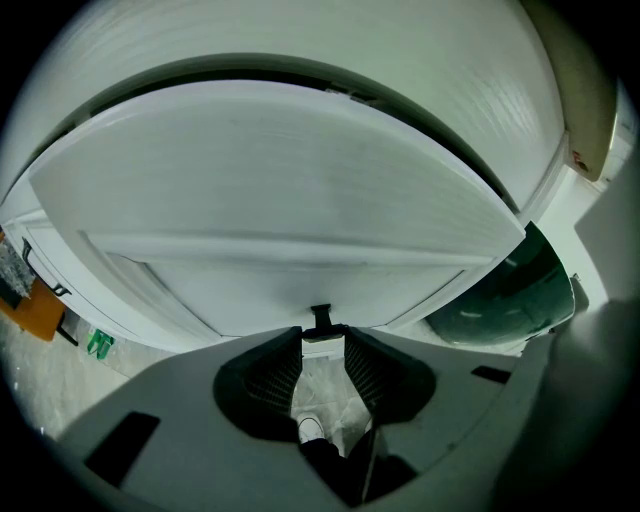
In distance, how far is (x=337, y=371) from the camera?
490 mm

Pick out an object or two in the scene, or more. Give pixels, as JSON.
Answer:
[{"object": "drawer", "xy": [299, 284]}]
